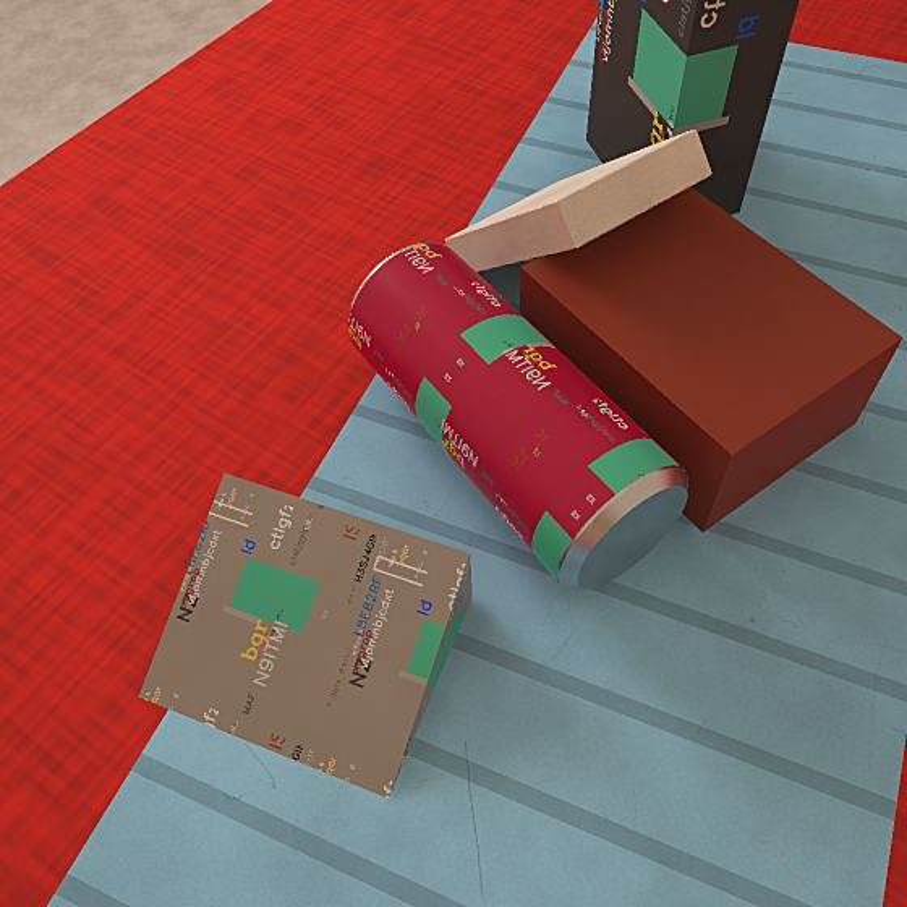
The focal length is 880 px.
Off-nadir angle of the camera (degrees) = 35
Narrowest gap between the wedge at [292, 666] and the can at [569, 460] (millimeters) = 19
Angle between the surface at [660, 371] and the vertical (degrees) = 90
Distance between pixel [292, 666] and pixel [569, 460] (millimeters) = 107
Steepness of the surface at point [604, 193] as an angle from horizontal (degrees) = 47
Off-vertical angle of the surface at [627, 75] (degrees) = 0
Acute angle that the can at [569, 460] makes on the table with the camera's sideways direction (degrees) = 55
